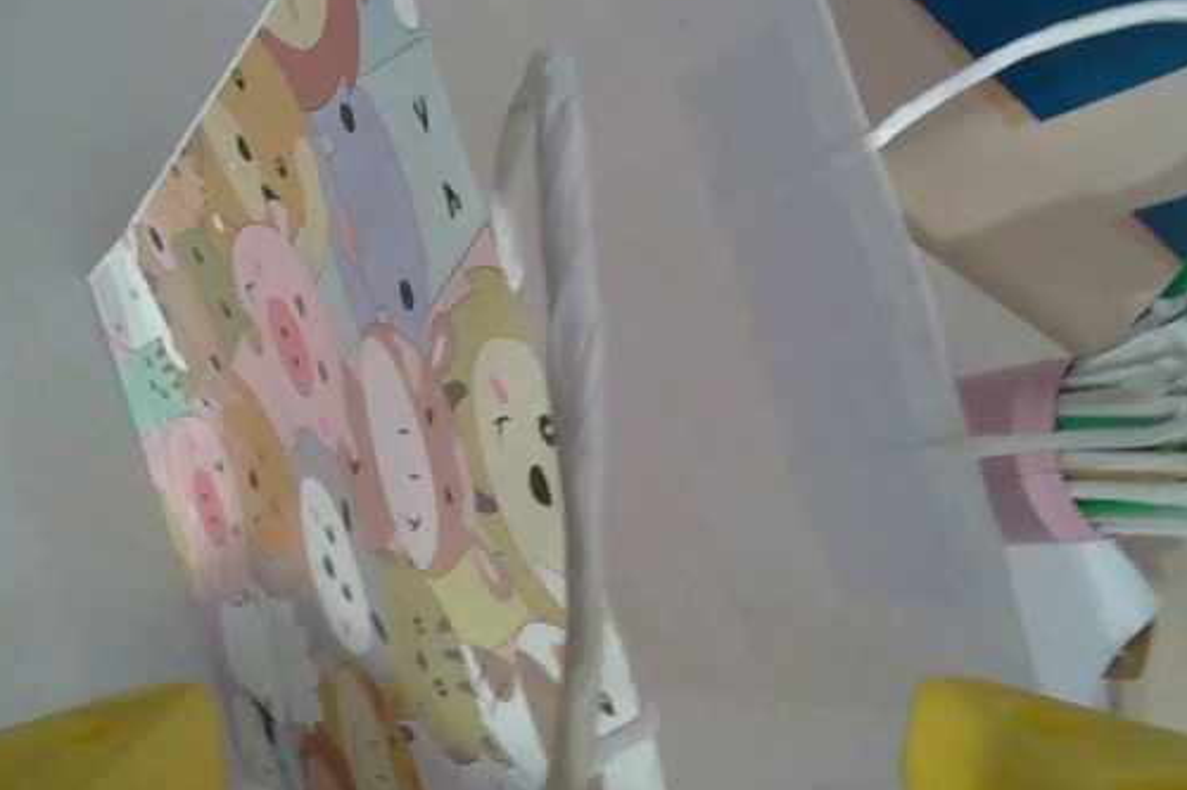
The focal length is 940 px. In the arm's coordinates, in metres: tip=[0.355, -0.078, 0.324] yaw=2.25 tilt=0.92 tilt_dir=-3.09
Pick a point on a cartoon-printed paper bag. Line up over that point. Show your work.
Cartoon-printed paper bag: pixel (381, 475)
Going straight down, the gripper lands at: (36, 652)
Gap right in the image ≈ 0.035 m
Gap up in the image ≈ 0.042 m
Image right, in the arm's axes = (cos(yaw), sin(yaw)) = (cos(2.25), sin(2.25)) = (-0.628, 0.778)
Image up, in the arm's axes = (-sin(yaw), cos(yaw)) = (-0.778, -0.628)
Move = gap right × image right + gap up × image up = 0.035 × (-0.628, 0.778) + 0.042 × (-0.778, -0.628) = (-0.055, 0.001) m
New position = tip + move = (0.355, -0.078) + (-0.055, 0.001) = (0.300, -0.077) m
Length of the move = √((-0.055)² + 0.001²) = 0.055 m
Already lined up (within 0.02 m)? 0.055 ≥ 0.02, so no
